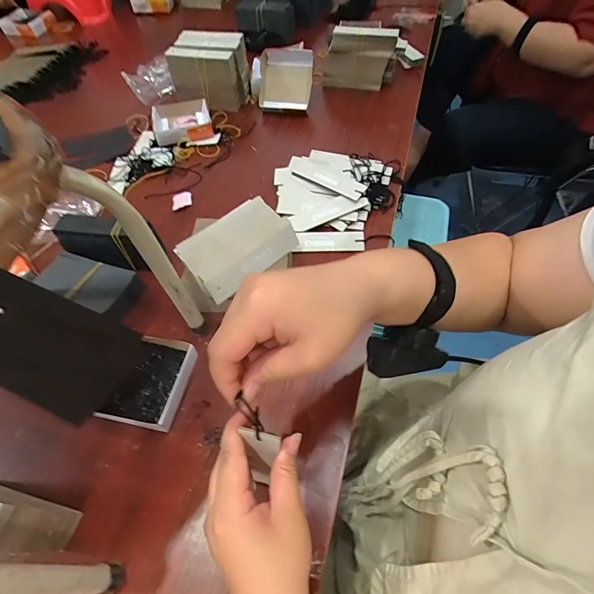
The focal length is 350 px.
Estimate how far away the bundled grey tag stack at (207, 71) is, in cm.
74.6
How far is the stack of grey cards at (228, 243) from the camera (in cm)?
42.8
